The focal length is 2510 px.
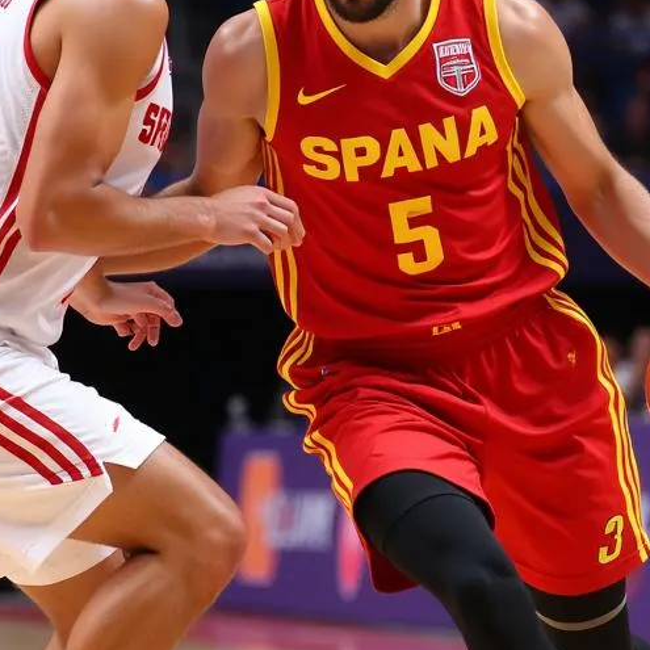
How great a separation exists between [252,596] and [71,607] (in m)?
11.6

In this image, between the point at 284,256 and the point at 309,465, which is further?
the point at 309,465

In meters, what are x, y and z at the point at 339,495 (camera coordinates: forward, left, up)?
(5.06, -0.03, -0.34)

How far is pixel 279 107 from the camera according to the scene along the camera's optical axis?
5.22 m

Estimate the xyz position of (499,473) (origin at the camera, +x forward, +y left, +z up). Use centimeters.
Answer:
(514, -36, -30)

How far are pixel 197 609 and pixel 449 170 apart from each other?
1.06 m

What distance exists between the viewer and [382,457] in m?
4.90

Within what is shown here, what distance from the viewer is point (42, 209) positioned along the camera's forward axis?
15.0 ft

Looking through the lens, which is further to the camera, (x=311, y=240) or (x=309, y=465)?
(x=309, y=465)

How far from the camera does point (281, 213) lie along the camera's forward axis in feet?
15.4

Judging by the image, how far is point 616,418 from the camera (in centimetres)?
526

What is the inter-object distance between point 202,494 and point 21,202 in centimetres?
65

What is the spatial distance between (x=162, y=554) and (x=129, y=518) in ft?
0.32

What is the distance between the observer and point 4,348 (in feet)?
15.8

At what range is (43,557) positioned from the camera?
4.76m

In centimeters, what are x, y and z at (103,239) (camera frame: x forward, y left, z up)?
(460, 40, 16)

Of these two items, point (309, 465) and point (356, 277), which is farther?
point (309, 465)

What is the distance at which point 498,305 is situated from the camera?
5181 mm

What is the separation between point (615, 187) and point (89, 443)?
4.27 ft

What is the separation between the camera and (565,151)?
528 centimetres

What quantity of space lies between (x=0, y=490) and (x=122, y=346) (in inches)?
601
